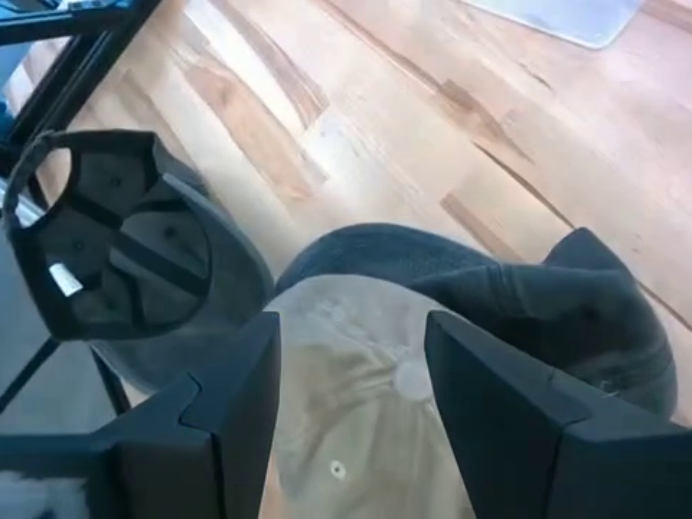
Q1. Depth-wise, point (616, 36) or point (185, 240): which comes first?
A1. point (616, 36)

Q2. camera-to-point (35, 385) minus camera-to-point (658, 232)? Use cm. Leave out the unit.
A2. 158.9

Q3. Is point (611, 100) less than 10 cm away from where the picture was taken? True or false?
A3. false

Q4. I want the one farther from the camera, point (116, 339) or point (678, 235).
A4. point (116, 339)

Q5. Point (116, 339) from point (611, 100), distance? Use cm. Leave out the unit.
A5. 39.2

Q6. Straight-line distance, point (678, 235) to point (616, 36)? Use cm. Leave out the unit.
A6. 12.7

